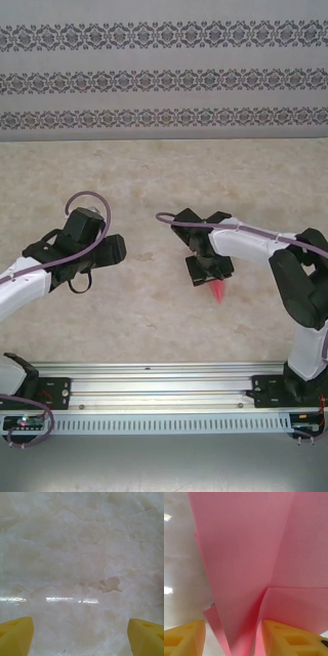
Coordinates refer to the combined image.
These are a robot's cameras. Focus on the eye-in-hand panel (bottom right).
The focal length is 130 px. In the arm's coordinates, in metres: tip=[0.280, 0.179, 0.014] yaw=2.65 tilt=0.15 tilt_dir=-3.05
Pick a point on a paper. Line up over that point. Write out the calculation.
Paper: at (244, 560)
Where the gripper would land: (233, 624)
Gap right in the image ≈ 0.006 m
Gap up in the image ≈ 0.045 m
Image right, in the arm's axes = (cos(yaw), sin(yaw)) = (cos(2.65), sin(2.65)) = (-0.882, 0.472)
Image up, in the arm's axes = (-sin(yaw), cos(yaw)) = (-0.472, -0.882)
Move = gap right × image right + gap up × image up = 0.006 × (-0.882, 0.472) + 0.045 × (-0.472, -0.882) = (-0.027, -0.037) m
Goal = tip + move = (0.280, 0.179) + (-0.027, -0.037) = (0.253, 0.142) m
Distance to move = √((-0.027)² + (-0.037)²) = 0.046 m
Lined up before the move (within 0.02 m)? 0.046 ≥ 0.02, so no
